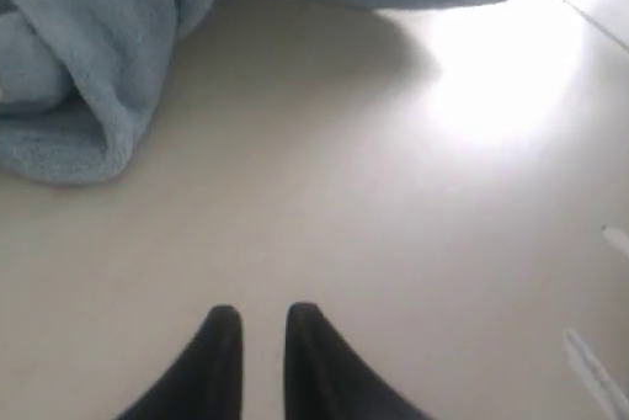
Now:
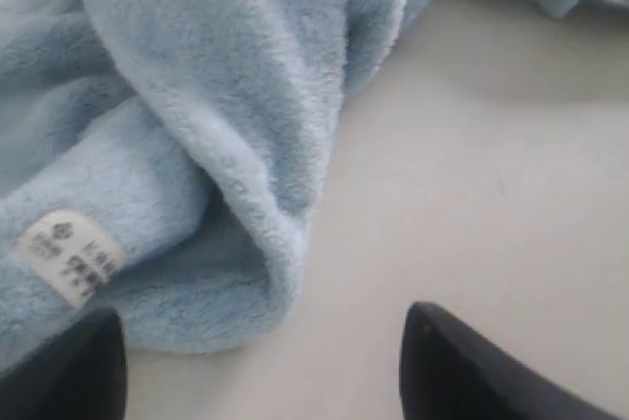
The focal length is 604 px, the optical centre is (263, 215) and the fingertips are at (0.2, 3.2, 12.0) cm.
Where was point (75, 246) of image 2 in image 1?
out of view
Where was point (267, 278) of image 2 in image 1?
[104, 141]
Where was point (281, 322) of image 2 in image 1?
[111, 174]
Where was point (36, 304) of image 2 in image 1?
out of view
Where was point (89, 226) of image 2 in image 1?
out of view
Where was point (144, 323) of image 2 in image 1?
[8, 146]
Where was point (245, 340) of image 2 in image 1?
[82, 179]
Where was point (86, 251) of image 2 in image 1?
out of view
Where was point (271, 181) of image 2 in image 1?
[114, 80]
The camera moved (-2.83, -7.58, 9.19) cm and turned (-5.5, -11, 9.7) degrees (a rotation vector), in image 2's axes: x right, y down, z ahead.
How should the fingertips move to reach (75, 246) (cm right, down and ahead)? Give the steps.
Same point in image 1: out of view, so can't triangulate
Estimated depth ≈ 17.7 cm
Right of the camera = (x - centre x) · depth / focal length = (75 - 263) · 17.7 / 604 = -5.5 cm
Down from the camera = (y - centre y) · depth / focal length = (246 - 215) · 17.7 / 604 = 0.9 cm
Offset = (right, down, depth) - fingertips = (-5.5, 0.9, 17.7) - (0.2, 3.2, 12.0) = (-5.7, -2.3, 5.7) cm
Would the fingertips close on that exact spot? no
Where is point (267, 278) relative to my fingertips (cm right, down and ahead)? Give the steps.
Same point in image 1: (104, 141)
Lens distortion: small
Without the rotation = (104, 141) rotated by (5.5, 11, -9.7) degrees = (207, 103)
Parallax in y = 103 - 278 = -175 px
Pixels from centre = 103 - 215 = -112 px
Depth = (focal length · move down - pixels from centre · move ahead) / parallax = (604 · (-7.58) - (-112) · 9.19) / (-175) = (-4578.32 - (-1029.28)) / (-175) = -3549.04 / (-175) = 20.3 cm
Right of the camera = (x - centre x) · depth / focal length = (267 - 263) · 20.3 / 604 = 0.1 cm
Down from the camera = (y - centre y) · depth / focal length = (278 - 215) · 20.3 / 604 = 2.1 cm
Offset = (right, down, depth) - fingertips = (0.1, 2.1, 20.3) - (0.2, 3.2, 12.0) = (-0.1, -1.1, 8.3) cm
Would the fingertips close on that exact spot? no
